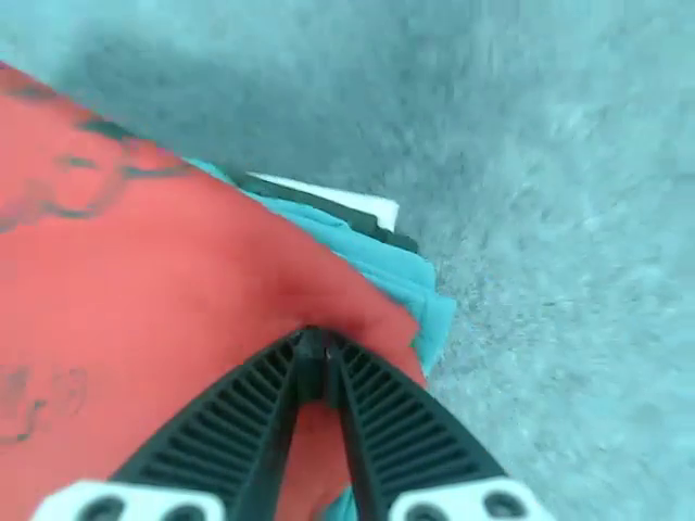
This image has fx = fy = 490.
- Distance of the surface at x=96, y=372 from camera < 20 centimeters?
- Yes
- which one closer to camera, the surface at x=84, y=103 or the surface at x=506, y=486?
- The surface at x=506, y=486
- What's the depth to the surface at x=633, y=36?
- Around 20.4 centimeters
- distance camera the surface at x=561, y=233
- Around 20.1 centimeters
